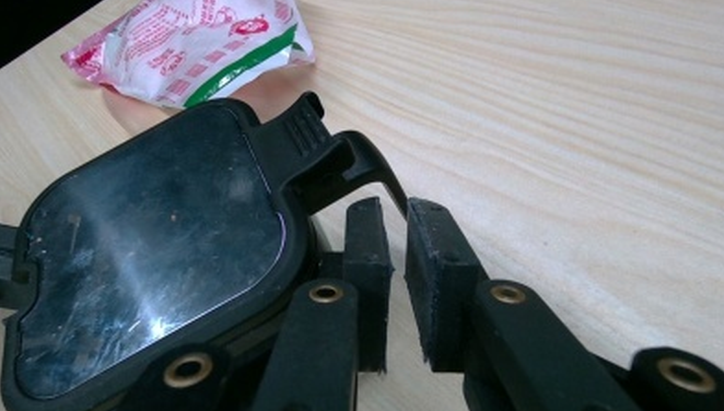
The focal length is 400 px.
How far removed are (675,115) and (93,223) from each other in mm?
230

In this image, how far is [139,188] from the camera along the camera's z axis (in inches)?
4.29

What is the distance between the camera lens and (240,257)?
3.69 inches

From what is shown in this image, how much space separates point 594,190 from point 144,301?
170 millimetres

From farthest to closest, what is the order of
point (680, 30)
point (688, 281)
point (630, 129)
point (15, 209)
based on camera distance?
point (15, 209), point (680, 30), point (630, 129), point (688, 281)

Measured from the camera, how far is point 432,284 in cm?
7.9

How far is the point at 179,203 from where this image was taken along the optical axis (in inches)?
4.11

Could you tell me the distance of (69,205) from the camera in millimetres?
104

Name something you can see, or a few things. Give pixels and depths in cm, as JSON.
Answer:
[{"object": "black lid", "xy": [151, 242], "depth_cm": 9.9}]

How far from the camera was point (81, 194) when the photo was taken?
10.3 centimetres

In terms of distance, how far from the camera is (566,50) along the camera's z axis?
8.51 inches

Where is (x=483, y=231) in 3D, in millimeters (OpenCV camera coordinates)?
(52, 11, 171)

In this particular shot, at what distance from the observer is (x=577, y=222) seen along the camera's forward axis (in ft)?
0.54

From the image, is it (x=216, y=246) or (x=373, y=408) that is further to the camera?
(x=373, y=408)

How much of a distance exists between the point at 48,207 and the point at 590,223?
7.27 inches

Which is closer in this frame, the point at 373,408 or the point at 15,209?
the point at 373,408

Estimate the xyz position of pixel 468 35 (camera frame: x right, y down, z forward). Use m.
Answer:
(0.065, -0.102, 0.242)

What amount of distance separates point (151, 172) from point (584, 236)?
0.16 m
